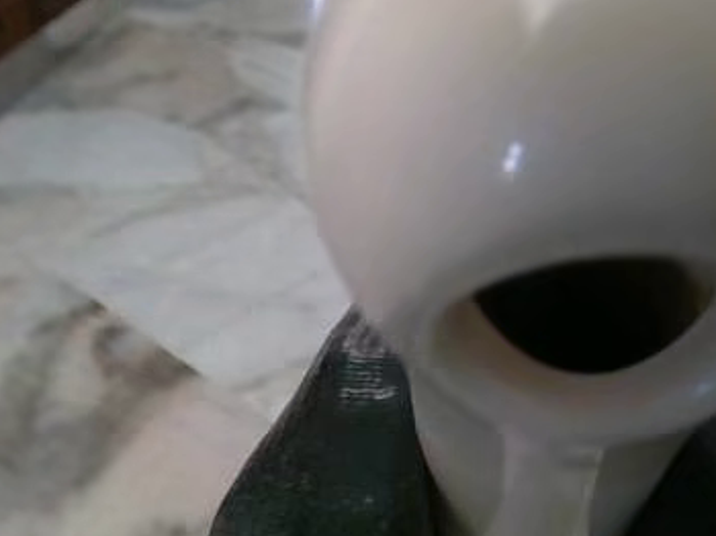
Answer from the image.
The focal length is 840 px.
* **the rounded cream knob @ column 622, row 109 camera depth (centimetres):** 5.3
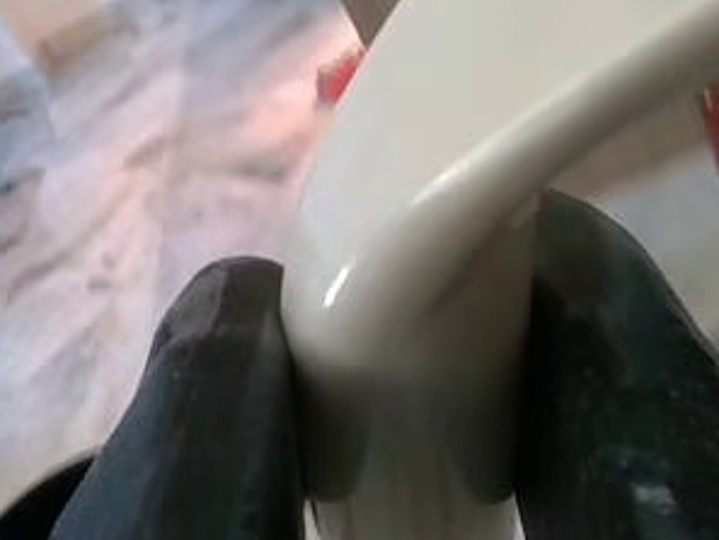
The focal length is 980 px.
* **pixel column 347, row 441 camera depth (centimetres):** 8.1
